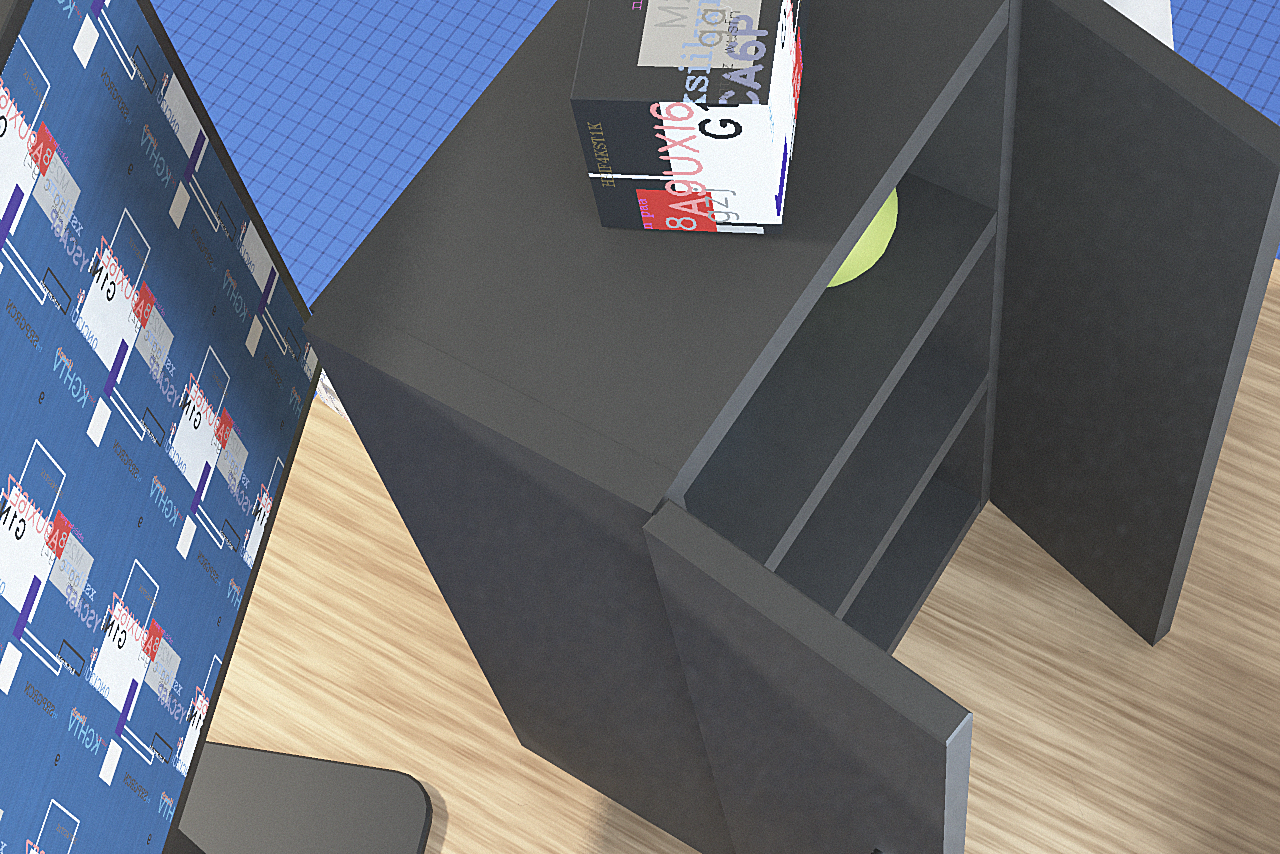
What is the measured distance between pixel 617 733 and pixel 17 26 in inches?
17.18

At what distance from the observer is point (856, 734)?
672mm

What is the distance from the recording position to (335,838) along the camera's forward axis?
108.9 centimetres

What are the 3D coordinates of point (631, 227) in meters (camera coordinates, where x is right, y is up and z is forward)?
(-0.003, 0.074, 0.721)

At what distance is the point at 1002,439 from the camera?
1071 mm

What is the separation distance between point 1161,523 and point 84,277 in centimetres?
53.3

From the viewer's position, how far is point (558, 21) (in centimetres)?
77.5

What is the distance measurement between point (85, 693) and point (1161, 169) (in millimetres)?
502

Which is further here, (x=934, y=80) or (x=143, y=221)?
(x=143, y=221)

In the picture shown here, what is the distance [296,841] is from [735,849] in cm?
26.5

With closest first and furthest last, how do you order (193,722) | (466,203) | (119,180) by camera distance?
(466,203) < (119,180) < (193,722)

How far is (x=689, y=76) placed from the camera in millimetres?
655

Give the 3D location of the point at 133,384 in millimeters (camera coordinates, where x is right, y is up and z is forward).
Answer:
(-223, 19, 854)

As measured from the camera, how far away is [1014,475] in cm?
109.0

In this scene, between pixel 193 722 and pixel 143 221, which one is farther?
pixel 193 722

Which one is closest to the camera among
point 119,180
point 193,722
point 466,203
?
point 466,203

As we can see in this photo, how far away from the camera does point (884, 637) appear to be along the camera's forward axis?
109.8cm

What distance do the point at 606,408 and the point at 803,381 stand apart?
0.184 metres

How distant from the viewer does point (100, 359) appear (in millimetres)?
822

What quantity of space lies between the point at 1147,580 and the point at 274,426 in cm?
47.0

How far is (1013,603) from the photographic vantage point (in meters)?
1.117

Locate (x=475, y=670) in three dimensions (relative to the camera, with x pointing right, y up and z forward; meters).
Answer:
(-0.097, -0.143, 1.139)

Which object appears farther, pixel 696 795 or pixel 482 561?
pixel 696 795
